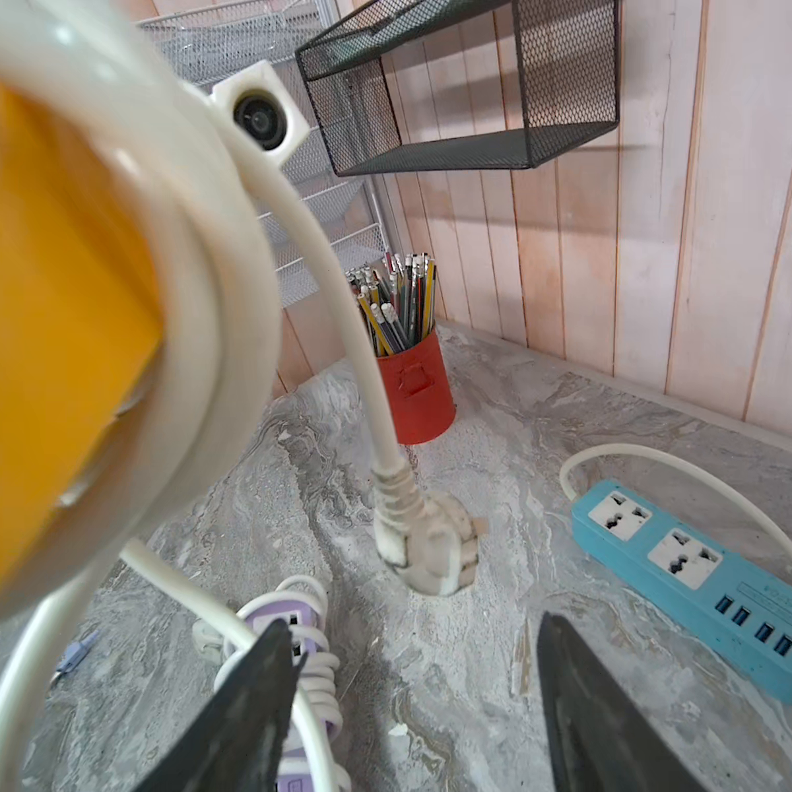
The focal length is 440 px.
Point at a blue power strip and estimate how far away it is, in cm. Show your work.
Pixel: (752, 617)
Edges: (676, 621), (723, 548)
Span in pixels = sqrt((723 - 676)^2 + (621 - 548)^2) = 87 px
Actual span: about 5.7 cm
Depth = focal length * actual span / span in pixels = 440 * 5.7 / 87 = 28.8 cm
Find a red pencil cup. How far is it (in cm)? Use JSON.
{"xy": [414, 372], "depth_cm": 47.7}
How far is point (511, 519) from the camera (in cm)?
40.7
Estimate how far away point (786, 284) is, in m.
0.38
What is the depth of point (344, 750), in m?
0.30
